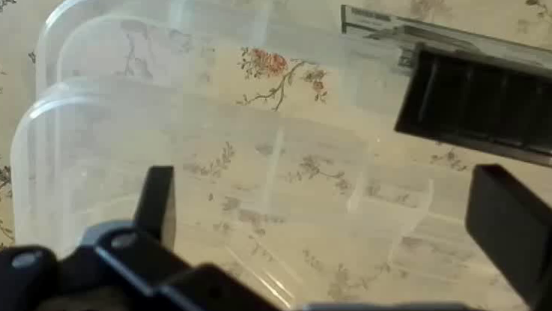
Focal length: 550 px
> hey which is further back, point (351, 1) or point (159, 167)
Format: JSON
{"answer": "point (351, 1)"}
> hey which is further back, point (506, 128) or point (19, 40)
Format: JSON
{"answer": "point (19, 40)"}
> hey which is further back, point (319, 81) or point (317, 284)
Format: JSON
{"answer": "point (317, 284)"}
